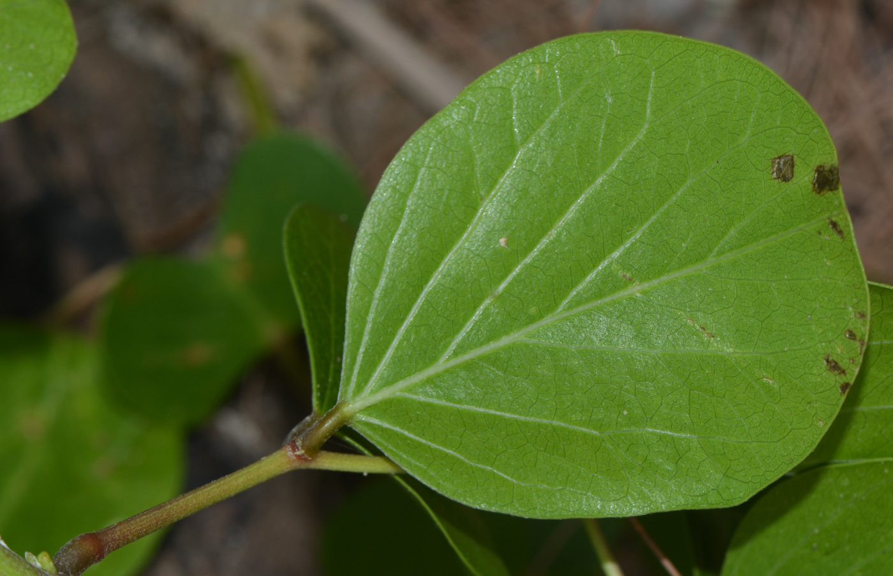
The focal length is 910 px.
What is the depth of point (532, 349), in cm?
12.2
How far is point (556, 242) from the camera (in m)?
0.121
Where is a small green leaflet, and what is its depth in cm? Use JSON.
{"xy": [607, 285], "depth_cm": 12.1}
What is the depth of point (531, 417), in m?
0.121
